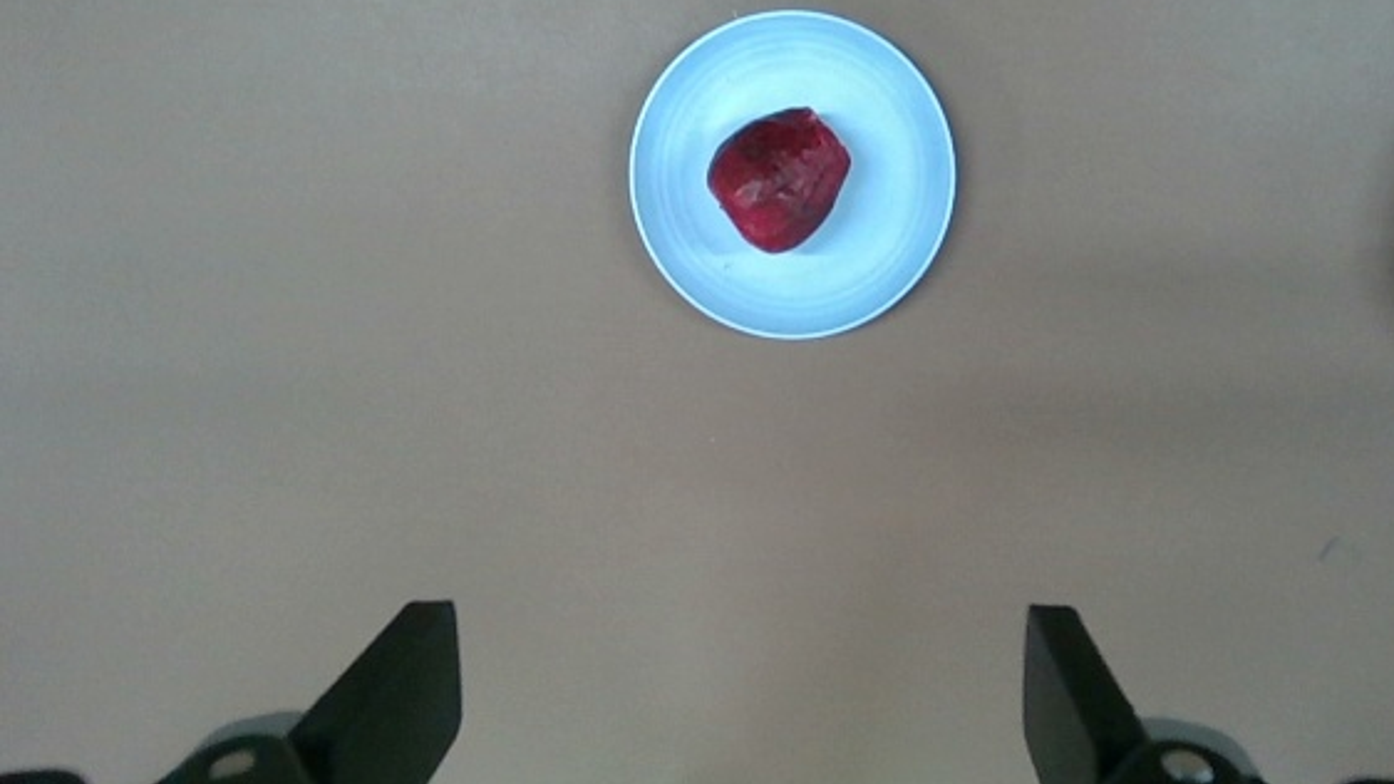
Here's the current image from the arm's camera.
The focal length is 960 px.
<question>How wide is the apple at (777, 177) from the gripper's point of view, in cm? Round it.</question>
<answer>About 8cm across.</answer>
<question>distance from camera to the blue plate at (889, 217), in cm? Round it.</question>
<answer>60cm or so.</answer>
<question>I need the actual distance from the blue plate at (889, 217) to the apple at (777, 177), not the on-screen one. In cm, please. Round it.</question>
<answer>I get 9cm.</answer>
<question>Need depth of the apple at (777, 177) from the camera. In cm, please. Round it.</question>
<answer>54cm or so.</answer>
